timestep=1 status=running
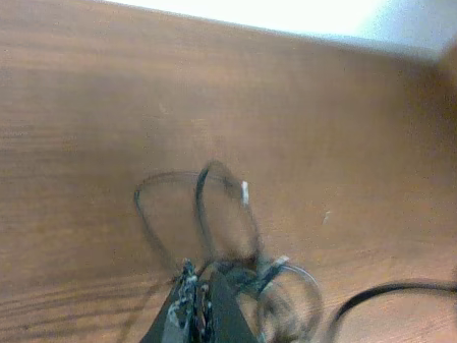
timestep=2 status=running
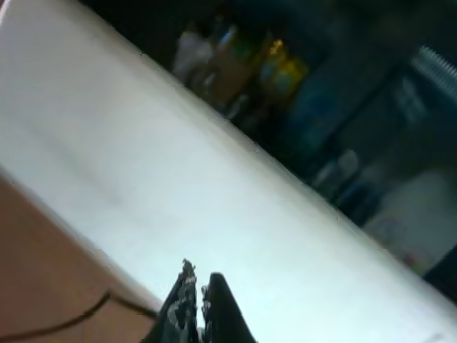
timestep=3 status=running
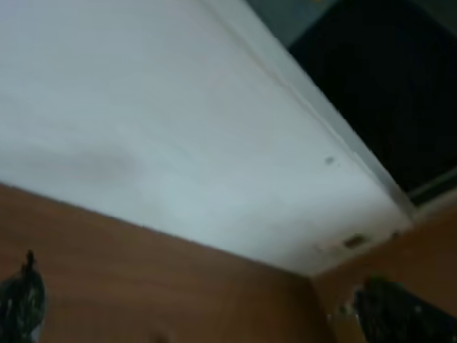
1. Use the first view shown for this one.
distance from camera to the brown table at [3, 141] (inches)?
11.4
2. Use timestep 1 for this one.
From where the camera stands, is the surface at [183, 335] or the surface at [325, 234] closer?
surface at [183, 335]
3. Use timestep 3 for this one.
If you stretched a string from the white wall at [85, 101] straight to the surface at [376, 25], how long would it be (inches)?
47.0
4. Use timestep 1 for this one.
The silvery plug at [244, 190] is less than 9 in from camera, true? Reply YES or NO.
NO
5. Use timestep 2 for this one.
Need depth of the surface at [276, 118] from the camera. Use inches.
81.4
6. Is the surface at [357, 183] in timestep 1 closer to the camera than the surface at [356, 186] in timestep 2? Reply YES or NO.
YES
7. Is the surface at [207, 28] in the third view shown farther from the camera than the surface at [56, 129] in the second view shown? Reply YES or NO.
NO
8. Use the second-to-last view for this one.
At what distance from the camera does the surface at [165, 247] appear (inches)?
27.0
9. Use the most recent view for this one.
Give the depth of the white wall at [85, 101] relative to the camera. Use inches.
15.0
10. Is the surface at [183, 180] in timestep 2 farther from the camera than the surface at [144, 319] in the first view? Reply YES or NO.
YES
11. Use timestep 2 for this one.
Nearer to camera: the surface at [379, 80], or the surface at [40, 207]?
surface at [40, 207]
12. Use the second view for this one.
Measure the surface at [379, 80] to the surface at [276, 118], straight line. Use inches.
24.9
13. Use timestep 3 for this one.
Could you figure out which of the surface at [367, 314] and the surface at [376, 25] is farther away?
surface at [376, 25]
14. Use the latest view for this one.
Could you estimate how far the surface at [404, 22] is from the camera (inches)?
45.5
